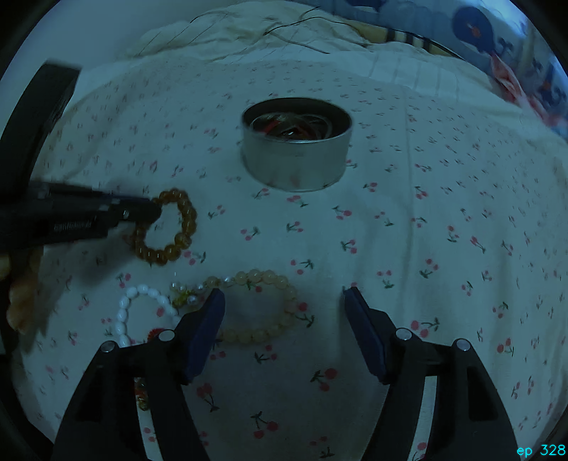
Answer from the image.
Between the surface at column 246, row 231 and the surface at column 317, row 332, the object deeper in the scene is the surface at column 246, row 231.
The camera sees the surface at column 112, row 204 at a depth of eleven centimetres.
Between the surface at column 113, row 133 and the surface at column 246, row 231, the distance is thirty-six centimetres.
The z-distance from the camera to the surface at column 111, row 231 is sixteen centimetres.
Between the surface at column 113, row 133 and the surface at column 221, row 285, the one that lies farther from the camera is the surface at column 113, row 133.
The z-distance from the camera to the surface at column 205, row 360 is eight centimetres.
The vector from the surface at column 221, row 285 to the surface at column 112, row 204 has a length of ten centimetres.
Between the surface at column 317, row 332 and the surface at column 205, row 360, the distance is six centimetres.
